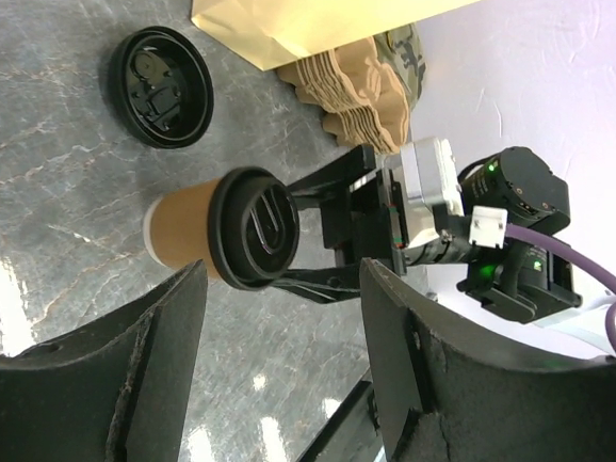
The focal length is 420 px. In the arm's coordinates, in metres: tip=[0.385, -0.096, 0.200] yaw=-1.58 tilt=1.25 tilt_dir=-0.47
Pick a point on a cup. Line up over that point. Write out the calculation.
Cup: pixel (185, 229)
Where the gripper would land: (42, 270)
Offset right in the picture ≈ 0.067 m
Offset up in the picture ≈ 0.028 m
Picture right, in the arm's axes = (cos(yaw), sin(yaw)) = (cos(-1.58), sin(-1.58)) = (-0.009, -1.000)
Picture up, in the arm's axes = (-sin(yaw), cos(yaw)) = (1.000, -0.009)
Move = offset right × picture right + offset up × picture up = 0.067 × (-0.009, -1.000) + 0.028 × (1.000, -0.009) = (0.027, -0.067) m
New position = tip + move = (0.385, -0.096) + (0.027, -0.067) = (0.412, -0.163) m
Distance to move = √(0.027² + (-0.067)²) = 0.072 m
Lined up to begin with (within 0.02 m)? 0.072 ≥ 0.02, so no
